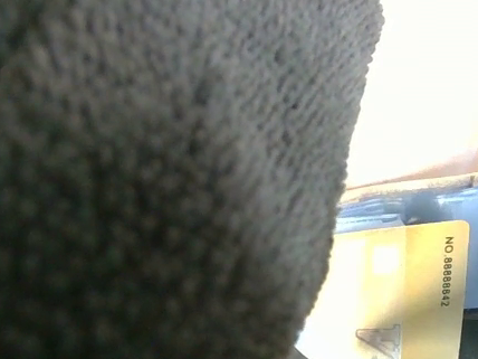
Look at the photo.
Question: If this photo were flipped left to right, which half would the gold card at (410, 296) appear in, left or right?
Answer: left

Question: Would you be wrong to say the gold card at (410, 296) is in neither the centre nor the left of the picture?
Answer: no

